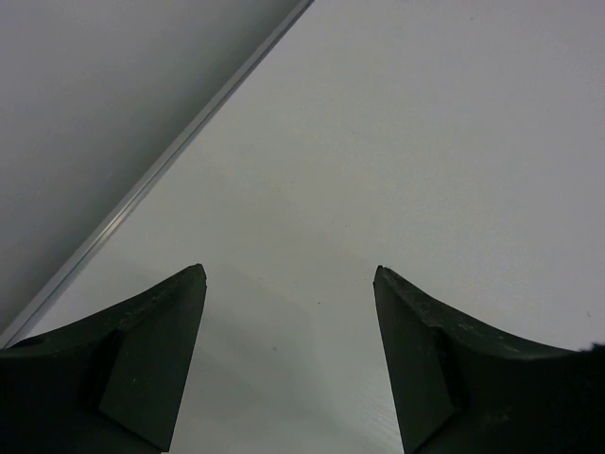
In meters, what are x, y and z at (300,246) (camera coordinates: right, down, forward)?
(-0.005, 0.016, 0.309)

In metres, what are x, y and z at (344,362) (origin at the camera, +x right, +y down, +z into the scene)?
(0.028, 0.099, 0.270)

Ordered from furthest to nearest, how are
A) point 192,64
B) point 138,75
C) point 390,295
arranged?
point 192,64 → point 138,75 → point 390,295

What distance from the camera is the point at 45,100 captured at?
1.039 feet

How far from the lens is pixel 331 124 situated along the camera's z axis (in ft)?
1.183

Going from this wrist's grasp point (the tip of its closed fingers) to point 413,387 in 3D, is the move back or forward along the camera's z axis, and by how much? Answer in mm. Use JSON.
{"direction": "back", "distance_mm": 51}

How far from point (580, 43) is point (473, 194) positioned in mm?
234

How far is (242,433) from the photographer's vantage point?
0.829 feet

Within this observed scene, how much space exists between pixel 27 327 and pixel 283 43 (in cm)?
36.6

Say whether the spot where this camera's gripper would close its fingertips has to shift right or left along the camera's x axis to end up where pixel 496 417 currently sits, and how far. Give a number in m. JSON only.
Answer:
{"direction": "right", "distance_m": 0.038}

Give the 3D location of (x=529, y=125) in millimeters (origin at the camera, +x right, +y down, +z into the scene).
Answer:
(215, -98, 352)

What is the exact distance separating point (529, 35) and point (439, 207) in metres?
0.247

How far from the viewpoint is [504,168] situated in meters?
0.333

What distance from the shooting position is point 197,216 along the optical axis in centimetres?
32.4

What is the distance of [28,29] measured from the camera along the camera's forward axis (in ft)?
0.929

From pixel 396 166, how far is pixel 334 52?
15.9cm

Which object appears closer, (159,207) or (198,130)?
(159,207)

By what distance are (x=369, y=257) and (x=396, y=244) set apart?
2.6cm

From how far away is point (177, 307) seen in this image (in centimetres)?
11.6

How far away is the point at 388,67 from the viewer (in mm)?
390

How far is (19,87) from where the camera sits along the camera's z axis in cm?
29.5

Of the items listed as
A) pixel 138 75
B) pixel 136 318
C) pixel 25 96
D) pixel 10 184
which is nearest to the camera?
pixel 136 318

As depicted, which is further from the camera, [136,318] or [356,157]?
[356,157]

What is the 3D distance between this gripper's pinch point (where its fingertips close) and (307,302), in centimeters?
14.6

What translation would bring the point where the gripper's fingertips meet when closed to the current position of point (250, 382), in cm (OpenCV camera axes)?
(-3.3, 9.3, 11.7)

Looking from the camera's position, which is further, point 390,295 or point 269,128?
point 269,128

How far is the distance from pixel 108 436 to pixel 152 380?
2.1 cm
